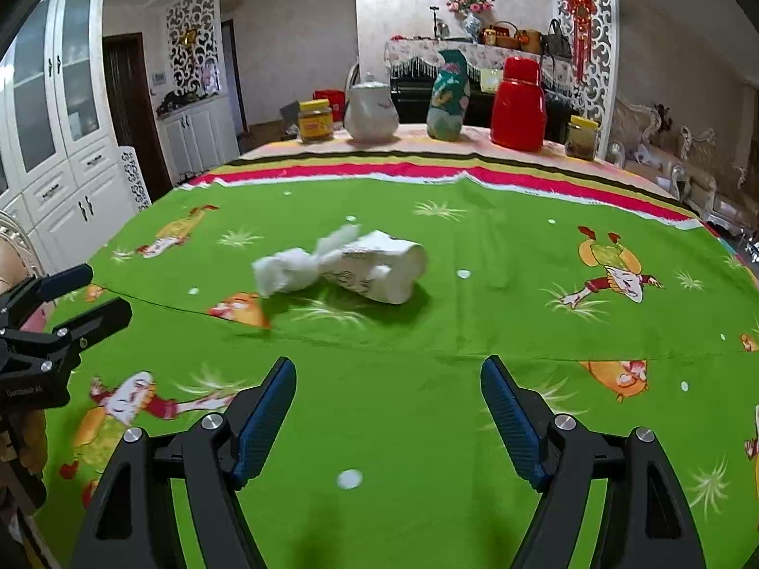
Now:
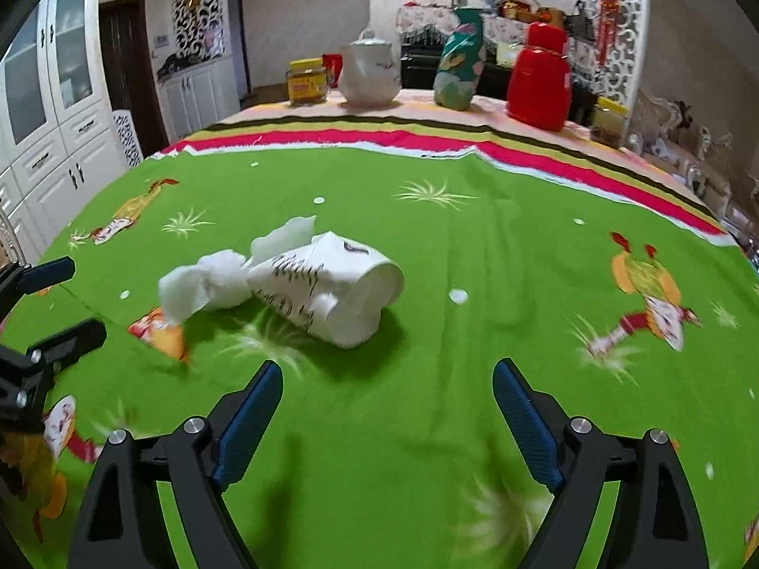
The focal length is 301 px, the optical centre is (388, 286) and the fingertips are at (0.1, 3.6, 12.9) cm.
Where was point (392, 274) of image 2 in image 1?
[421, 254]
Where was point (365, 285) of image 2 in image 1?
[406, 261]
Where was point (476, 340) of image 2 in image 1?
[479, 298]
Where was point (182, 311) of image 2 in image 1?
[270, 289]
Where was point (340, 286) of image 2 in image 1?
[391, 260]
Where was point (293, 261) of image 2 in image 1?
[356, 248]
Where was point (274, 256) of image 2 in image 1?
[338, 248]
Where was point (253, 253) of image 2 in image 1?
[318, 249]
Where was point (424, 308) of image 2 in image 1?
[441, 282]
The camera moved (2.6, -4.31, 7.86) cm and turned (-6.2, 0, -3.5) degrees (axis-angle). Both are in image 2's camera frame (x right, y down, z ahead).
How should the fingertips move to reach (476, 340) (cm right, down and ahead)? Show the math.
In image 1: (479, 298)
Lens distortion: small
Without the rotation = (479, 298) rotated by (6.2, 0, 3.5) degrees = (479, 271)
Shift in y = 271 − 340 = -69 px
Pixels from centre = 271 − 286 = -15 px
Depth = (focal length × move down − pixels from centre × move ahead) ÷ shift = (301 × (-4.31) − (-15) × 7.86) ÷ (-69) = (-1297.31 − (-117.9)) ÷ (-69) = -1179.41 ÷ (-69) = 17.1 cm
Right of the camera ≈ 5.2 cm
Down from the camera ≈ 3.2 cm
Offset = (right, down, depth) − fingertips = (5.2, 3.2, 17.1) − (0.1, 3.6, 12.9) = (5.1, -0.4, 4.2) cm
Is that point where the fingertips would close? no
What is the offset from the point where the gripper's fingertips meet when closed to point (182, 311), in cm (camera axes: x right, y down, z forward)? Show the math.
In image 1: (270, 289)
Lens distortion: too large to triangulate
Estimated depth ≈ 14.3 cm
Right of the camera ≈ -11.9 cm
Down from the camera ≈ 1.4 cm
Offset = (right, down, depth) − fingertips = (-11.9, 1.4, 14.3) − (0.1, 3.6, 12.9) = (-12.0, -2.2, 1.4) cm
Is that point where the fingertips would close? no
